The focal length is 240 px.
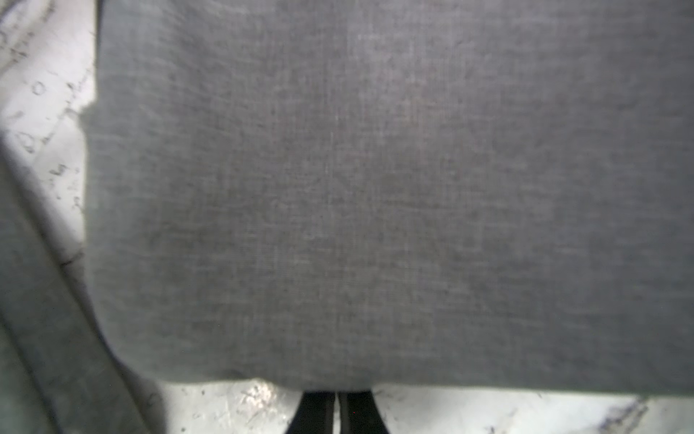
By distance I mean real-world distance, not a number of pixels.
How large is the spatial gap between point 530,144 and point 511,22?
3.6 cm

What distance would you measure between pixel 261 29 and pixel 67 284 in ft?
0.404

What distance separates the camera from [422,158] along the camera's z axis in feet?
0.259

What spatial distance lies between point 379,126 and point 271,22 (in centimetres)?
4.9

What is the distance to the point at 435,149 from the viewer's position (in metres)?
0.079

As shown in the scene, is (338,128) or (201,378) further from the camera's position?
(201,378)

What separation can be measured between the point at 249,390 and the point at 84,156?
114 millimetres

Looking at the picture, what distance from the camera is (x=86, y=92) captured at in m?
0.101

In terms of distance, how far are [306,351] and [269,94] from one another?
0.089m

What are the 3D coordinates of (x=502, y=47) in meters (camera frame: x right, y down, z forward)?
(0.052, -0.050, 0.078)

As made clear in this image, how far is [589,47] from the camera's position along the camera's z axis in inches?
3.02

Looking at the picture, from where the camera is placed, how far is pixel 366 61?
7.9 cm

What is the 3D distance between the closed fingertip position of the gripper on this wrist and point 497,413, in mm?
64

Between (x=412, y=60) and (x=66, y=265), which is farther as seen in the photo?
(x=66, y=265)

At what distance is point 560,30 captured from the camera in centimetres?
7.7

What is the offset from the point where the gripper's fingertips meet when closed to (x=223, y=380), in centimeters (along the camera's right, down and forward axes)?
(-4.9, 1.3, 0.5)

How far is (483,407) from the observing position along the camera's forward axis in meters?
0.095

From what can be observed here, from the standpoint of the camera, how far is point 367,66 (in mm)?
79

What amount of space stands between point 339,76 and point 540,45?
0.213ft

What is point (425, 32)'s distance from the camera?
7.7cm

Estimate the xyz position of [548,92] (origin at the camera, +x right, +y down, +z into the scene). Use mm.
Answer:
(67, -37, 78)

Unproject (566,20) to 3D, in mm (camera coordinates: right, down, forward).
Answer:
(70, -56, 76)

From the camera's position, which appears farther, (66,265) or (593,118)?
(66,265)

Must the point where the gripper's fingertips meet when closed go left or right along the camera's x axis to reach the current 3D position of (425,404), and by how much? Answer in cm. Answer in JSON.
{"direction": "right", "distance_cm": 3.3}

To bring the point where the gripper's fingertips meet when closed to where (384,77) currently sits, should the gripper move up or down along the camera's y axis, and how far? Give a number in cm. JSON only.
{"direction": "up", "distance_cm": 9.2}
